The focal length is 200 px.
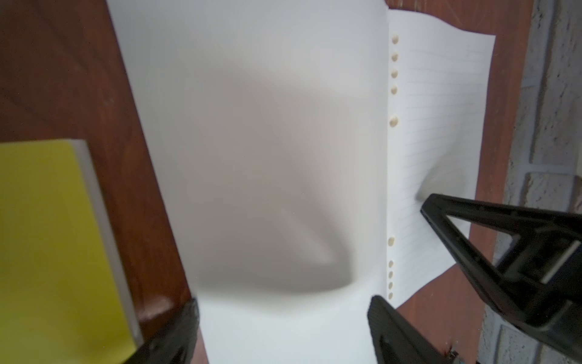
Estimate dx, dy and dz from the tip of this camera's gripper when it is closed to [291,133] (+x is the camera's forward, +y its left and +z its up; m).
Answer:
(0.005, -0.002, 0.074)

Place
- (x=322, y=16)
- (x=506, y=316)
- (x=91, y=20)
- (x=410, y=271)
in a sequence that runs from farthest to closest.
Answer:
(x=410, y=271) → (x=506, y=316) → (x=322, y=16) → (x=91, y=20)

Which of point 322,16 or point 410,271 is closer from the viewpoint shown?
point 322,16

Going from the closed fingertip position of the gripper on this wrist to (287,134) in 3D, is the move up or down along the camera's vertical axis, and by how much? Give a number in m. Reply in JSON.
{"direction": "up", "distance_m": 0.074}

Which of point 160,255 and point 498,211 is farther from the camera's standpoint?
point 498,211

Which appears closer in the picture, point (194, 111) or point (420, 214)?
point (194, 111)

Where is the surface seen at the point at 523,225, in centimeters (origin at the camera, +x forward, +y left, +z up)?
(13.6, -15.9, -2.5)

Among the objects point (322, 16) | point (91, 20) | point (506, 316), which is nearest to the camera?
point (91, 20)

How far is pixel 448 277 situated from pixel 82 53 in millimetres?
288

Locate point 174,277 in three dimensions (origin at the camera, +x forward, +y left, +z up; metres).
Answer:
(0.093, 0.052, -0.039)

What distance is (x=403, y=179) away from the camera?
14.8 centimetres

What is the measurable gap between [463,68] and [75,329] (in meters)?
0.283

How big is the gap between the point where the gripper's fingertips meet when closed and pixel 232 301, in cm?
3.1

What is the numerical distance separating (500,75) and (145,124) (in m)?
0.301

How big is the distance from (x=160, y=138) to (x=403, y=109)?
0.148m

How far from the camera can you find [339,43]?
0.105 m

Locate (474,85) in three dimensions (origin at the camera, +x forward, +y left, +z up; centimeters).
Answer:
(18.0, -16.6, 8.2)

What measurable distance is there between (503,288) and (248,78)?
191 mm

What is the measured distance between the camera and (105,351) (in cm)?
8.2

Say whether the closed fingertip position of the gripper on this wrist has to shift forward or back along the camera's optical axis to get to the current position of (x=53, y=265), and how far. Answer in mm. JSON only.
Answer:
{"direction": "back", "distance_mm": 23}

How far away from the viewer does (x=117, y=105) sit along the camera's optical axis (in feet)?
0.256

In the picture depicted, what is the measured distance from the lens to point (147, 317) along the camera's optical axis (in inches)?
3.52

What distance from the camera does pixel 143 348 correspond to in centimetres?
6.4

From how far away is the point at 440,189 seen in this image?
171 millimetres

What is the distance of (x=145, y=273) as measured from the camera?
0.288 ft

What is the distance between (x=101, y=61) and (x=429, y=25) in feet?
0.637

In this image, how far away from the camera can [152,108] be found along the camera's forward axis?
0.083m
